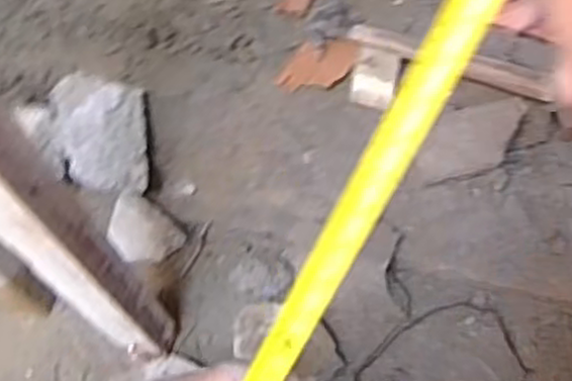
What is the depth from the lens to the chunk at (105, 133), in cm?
84.1
